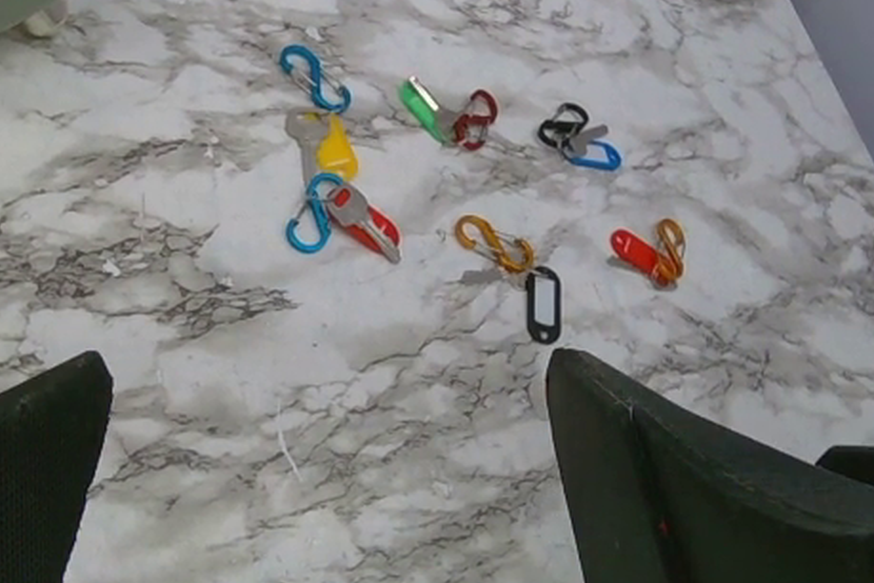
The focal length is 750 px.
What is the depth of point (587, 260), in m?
0.471
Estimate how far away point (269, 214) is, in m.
0.399
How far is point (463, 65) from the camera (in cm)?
50.5
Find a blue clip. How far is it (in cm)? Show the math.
Pixel: (313, 79)
Endpoints: (285, 47), (344, 110)
Size in the image = √((344 − 285)² + (110 − 47)²) = 86 px
Actual size ≈ 5.3 cm
Distance = focal length × actual size / size in the image = 750 × 5.3 / 86 = 46.2 cm
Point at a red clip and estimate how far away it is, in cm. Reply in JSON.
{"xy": [475, 122], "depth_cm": 47.9}
